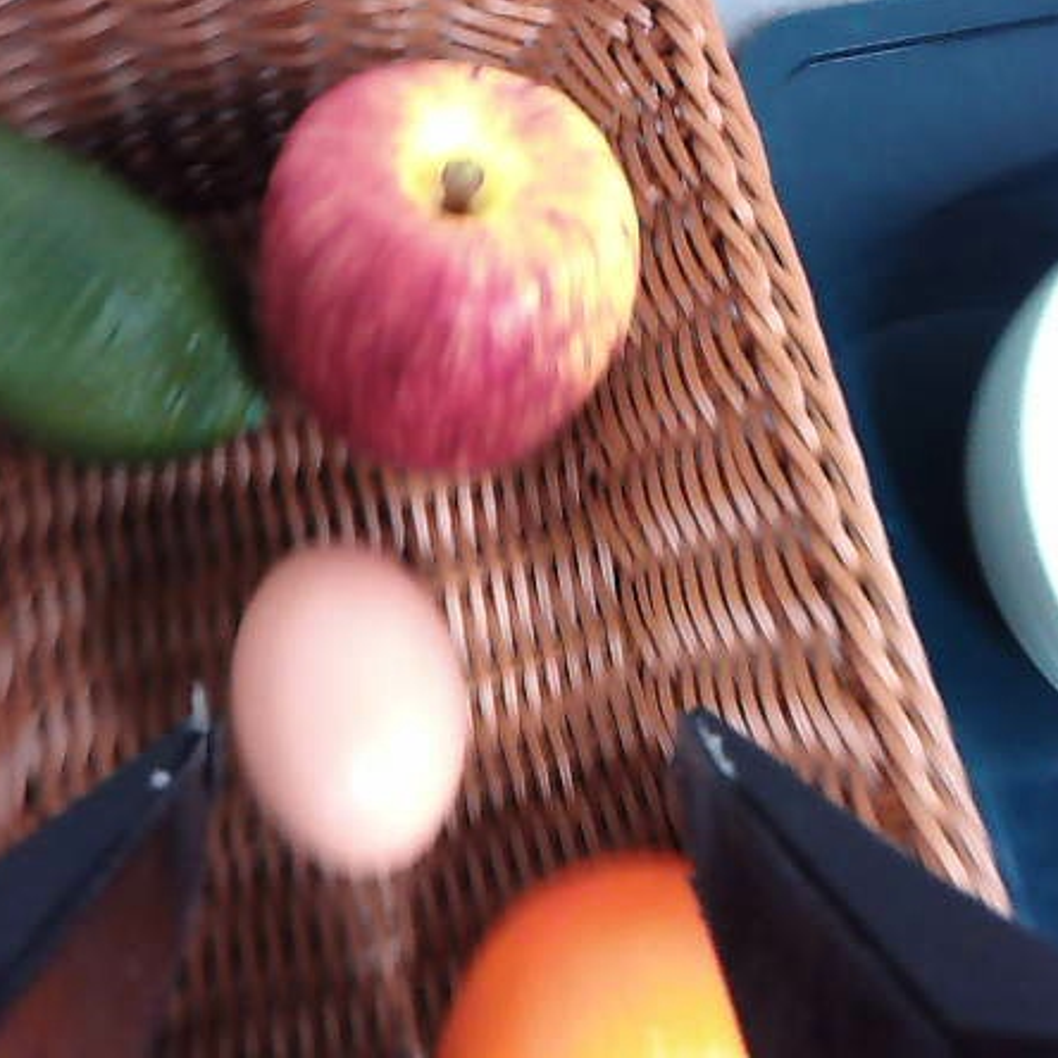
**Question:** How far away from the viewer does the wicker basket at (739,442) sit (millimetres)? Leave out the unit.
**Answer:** 211

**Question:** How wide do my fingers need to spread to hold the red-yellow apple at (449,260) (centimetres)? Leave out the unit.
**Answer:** 6.7

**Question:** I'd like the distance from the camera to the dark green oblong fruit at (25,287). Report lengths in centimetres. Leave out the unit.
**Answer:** 18.3

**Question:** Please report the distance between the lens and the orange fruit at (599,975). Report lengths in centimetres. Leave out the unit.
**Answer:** 17.7

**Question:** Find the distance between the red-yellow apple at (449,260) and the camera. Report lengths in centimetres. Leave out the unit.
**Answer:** 17.6

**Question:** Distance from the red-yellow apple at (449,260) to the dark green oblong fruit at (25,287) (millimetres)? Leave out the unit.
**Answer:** 72

